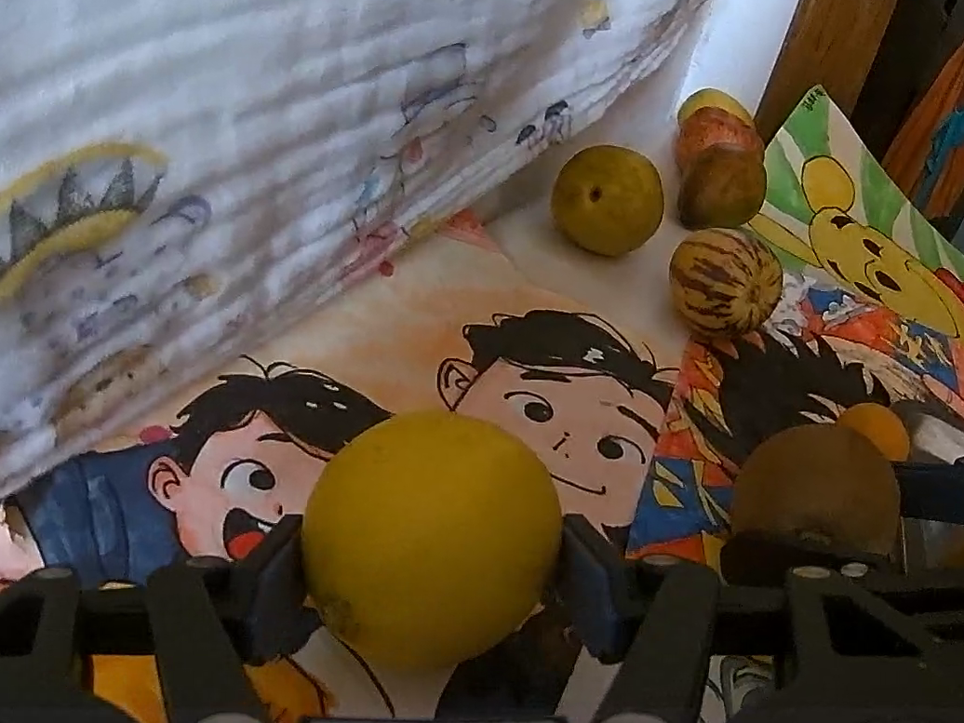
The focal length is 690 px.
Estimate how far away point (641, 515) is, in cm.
20.8
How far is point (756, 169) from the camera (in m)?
0.386
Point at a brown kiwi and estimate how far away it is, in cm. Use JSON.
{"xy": [816, 480], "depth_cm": 18.0}
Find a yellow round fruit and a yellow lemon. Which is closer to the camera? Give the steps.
Yellow round fruit: at (434, 522), depth ≈ 12.2 cm
Yellow lemon: at (707, 98), depth ≈ 48.2 cm
Comparison: 12.2 < 48.2
Closer: yellow round fruit
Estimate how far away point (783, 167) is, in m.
0.476
